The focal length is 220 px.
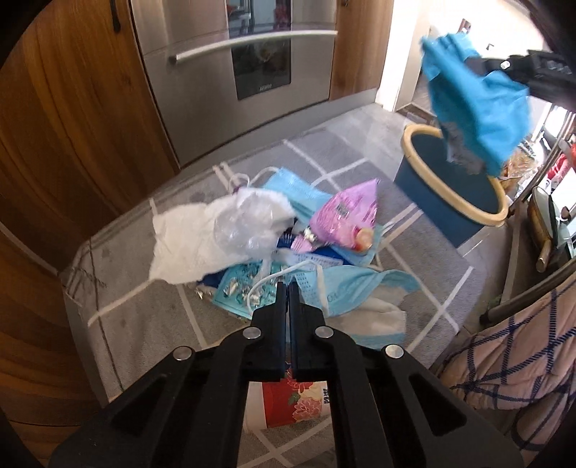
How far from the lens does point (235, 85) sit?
0.452 meters

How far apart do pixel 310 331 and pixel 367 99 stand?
3.843ft

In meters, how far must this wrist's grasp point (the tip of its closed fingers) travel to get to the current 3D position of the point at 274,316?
0.039

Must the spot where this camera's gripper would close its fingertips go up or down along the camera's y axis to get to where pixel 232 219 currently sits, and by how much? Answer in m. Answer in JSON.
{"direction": "up", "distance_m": 0.049}

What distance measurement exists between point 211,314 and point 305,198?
0.186 meters

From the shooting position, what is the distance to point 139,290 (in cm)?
22.9

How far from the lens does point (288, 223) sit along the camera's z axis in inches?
9.15

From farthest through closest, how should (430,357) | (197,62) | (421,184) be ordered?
(197,62)
(421,184)
(430,357)

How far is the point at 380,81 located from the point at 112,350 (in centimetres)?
134.5

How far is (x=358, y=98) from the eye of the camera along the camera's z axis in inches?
33.52

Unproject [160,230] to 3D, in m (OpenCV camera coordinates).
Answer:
(-0.140, -0.006, 0.220)

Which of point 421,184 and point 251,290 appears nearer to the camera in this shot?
point 251,290

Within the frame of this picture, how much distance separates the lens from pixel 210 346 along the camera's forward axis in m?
0.201

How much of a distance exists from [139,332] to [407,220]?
377mm

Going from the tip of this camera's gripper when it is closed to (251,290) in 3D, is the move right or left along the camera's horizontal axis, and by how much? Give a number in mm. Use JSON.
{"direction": "left", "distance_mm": 30}

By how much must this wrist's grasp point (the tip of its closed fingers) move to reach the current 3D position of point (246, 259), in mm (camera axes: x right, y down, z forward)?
(-36, -14, 71)

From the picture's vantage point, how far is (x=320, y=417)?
16.1cm

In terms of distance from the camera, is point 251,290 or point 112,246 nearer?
point 251,290

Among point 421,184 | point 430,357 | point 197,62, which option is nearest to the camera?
point 430,357

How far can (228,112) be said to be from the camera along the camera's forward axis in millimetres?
503

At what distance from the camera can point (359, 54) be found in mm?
623

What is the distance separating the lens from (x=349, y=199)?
0.723 feet

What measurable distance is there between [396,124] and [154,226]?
1051 millimetres

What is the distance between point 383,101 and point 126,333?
1307 millimetres

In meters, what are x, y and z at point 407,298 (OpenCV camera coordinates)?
(0.143, 0.073, 0.224)

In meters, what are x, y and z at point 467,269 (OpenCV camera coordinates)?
(0.259, 0.048, 0.235)

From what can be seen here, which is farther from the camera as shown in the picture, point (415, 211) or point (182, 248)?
point (415, 211)
